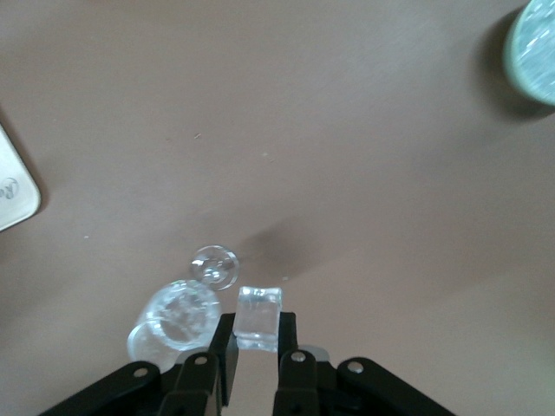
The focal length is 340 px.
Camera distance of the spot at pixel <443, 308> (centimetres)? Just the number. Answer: 48.3
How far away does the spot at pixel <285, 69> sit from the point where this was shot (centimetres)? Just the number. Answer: 42.7
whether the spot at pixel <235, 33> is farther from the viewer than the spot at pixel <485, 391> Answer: nope
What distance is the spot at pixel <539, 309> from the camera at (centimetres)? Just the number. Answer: 47.6
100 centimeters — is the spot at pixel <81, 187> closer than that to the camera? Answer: yep
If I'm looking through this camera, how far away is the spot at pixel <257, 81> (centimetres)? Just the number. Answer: 43.2
